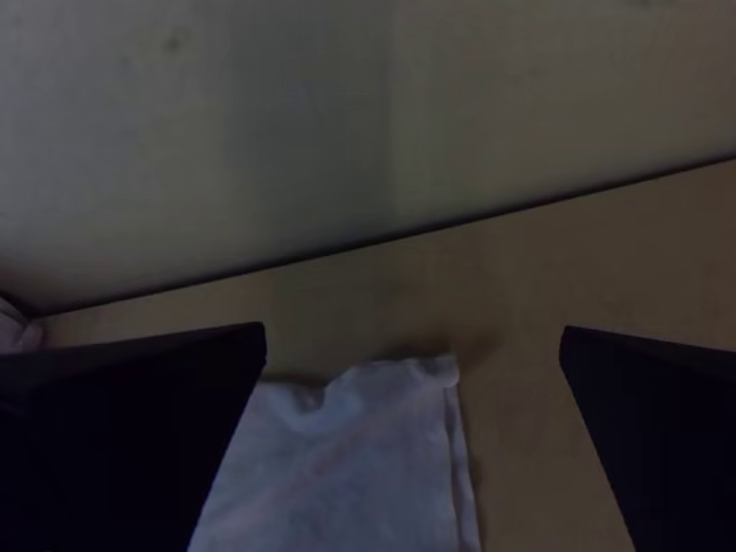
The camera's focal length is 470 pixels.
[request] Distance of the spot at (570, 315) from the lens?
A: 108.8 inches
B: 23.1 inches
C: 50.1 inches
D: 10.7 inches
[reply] D: 10.7 inches
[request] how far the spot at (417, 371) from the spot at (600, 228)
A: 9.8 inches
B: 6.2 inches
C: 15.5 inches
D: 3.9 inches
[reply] B: 6.2 inches
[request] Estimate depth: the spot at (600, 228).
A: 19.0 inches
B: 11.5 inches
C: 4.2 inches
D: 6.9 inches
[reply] B: 11.5 inches
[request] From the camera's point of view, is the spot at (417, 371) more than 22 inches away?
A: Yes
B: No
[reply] B: No
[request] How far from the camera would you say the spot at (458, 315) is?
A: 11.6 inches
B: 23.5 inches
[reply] A: 11.6 inches
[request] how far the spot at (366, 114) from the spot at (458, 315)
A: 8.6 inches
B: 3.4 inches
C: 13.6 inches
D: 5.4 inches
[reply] D: 5.4 inches
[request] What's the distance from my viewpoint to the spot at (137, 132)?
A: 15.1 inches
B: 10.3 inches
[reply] B: 10.3 inches
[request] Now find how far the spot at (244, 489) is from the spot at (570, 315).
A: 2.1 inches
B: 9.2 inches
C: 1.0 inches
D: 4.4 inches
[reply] B: 9.2 inches
